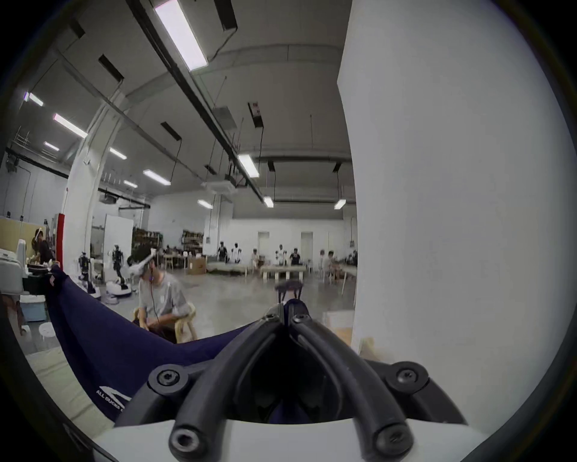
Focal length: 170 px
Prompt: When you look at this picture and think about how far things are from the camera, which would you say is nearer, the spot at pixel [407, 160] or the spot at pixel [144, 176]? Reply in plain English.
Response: The spot at pixel [407, 160] is nearer the lens.

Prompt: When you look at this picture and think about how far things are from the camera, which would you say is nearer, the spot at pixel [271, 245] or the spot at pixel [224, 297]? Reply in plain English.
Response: The spot at pixel [224, 297] is nearer the lens.

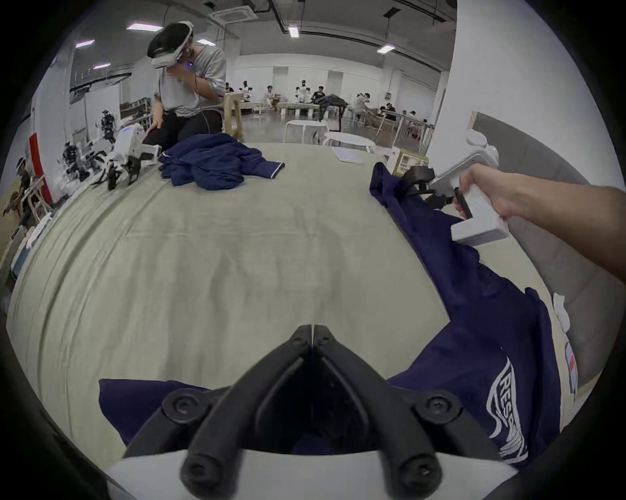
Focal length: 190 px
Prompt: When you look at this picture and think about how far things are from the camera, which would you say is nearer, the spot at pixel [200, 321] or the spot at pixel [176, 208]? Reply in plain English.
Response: The spot at pixel [200, 321] is nearer the lens.

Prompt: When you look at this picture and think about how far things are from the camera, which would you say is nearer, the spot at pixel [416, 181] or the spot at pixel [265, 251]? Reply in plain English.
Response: The spot at pixel [265, 251] is nearer the lens.

